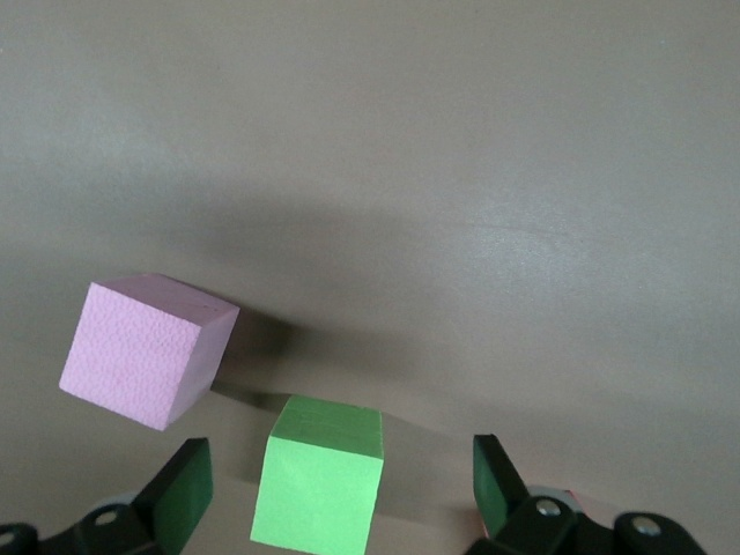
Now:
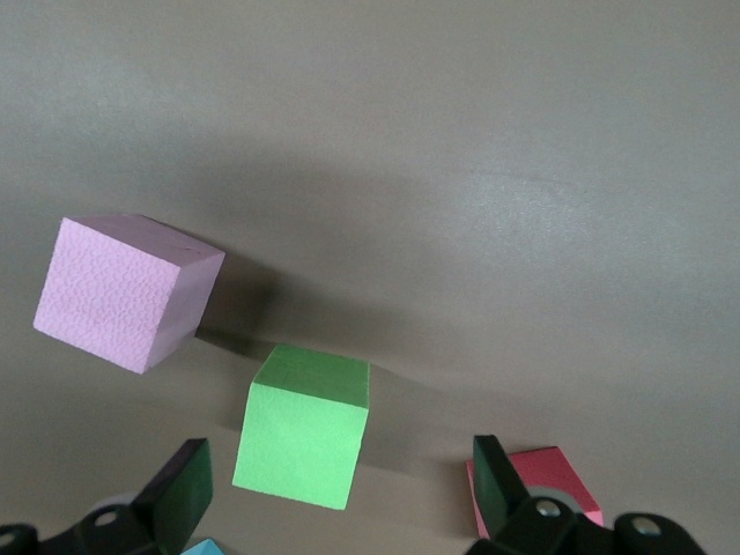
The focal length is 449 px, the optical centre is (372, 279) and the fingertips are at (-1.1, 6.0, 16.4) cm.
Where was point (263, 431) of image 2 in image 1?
[280, 485]
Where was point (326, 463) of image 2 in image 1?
[343, 515]
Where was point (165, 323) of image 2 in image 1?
[185, 380]
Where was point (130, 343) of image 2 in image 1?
[151, 401]
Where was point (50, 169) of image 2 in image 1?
[74, 233]
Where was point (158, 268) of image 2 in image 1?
[180, 328]
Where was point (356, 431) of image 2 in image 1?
[372, 482]
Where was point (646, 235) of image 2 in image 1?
[642, 280]
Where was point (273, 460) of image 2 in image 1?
[290, 514]
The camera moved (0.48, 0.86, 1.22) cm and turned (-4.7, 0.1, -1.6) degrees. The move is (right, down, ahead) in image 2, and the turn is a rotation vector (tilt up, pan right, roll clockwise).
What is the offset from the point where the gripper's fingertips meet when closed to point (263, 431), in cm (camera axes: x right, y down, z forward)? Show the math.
Match in image 1: (280, 485)
Lens distortion: small
Corrected for the turn = (280, 485) rotated by (4.7, -0.1, 1.6) degrees = (277, 439)
Parallax in x = 277 - 263 = 14 px
Pixels from centre = 277 - 372 = -95 px
Depth = (focal length · move right - pixels from centre · move ahead) / parallax = (449 · 0.48 - (-95) · 1.22) / 14 = (215.52 - (-115.9)) / 14 = 331.42 / 14 = 23.7 cm
Right of the camera = (x - centre x) · depth / focal length = (263 - 372) · 23.7 / 449 = -5.8 cm
Down from the camera = (y - centre y) · depth / focal length = (431 - 279) · 23.7 / 449 = 8.0 cm
From the fingertips = (right, down, depth) - fingertips = (-5.8, 8.0, 23.7) - (-1.1, 6.0, 16.4) = (-4.7, 2.0, 7.3) cm
Between the fingers? no
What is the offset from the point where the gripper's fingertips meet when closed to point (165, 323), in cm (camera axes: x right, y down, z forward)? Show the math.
Match in image 1: (185, 380)
Lens distortion: small
Corrected for the turn = (185, 380) rotated by (4.7, -0.1, 1.6) degrees = (185, 337)
Parallax in x = 185 - 165 = 20 px
Pixels from centre = 185 - 372 = -187 px
Depth = (focal length · move right - pixels from centre · move ahead) / parallax = (449 · 0.48 - (-187) · 1.22) / 20 = (215.52 - (-228.14)) / 20 = 443.66 / 20 = 22.2 cm
Right of the camera = (x - centre x) · depth / focal length = (165 - 372) · 22.2 / 449 = -10.2 cm
Down from the camera = (y - centre y) · depth / focal length = (323 - 279) · 22.2 / 449 = 2.2 cm
From the fingertips = (right, down, depth) - fingertips = (-10.2, 2.2, 22.2) - (-1.1, 6.0, 16.4) = (-9.1, -3.8, 5.8) cm
Between the fingers? no
